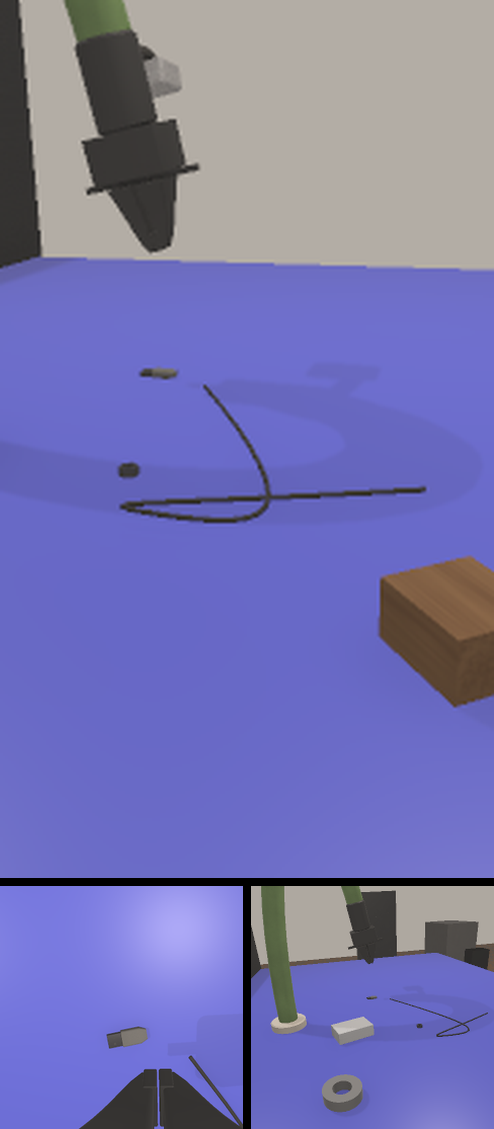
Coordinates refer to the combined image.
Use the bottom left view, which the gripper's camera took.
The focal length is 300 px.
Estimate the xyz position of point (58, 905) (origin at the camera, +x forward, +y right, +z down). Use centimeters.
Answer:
(24.3, -4.8, -7.9)

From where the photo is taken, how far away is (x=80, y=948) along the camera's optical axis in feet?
0.821

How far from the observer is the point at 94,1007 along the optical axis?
0.855 ft

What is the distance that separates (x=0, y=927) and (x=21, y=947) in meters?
0.020

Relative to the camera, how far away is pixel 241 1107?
0.293 m

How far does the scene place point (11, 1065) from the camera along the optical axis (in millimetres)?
264

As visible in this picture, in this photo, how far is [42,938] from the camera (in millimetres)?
247

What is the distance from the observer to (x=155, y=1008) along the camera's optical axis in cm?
26.6

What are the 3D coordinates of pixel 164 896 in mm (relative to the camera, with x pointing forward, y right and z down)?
(248, 36, -91)

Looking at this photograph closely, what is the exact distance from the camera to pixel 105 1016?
263mm

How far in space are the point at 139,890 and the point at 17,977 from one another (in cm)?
11.9

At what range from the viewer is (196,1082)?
0.283 metres
